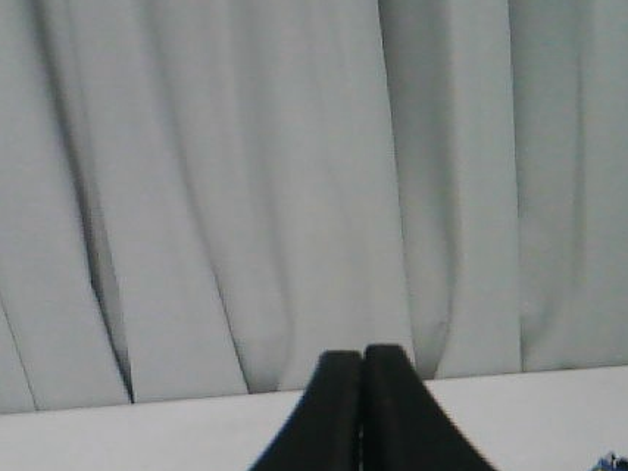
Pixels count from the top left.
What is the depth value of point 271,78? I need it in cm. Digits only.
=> 60.9
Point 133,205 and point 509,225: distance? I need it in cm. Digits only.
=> 33.1
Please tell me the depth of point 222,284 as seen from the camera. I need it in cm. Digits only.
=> 67.3
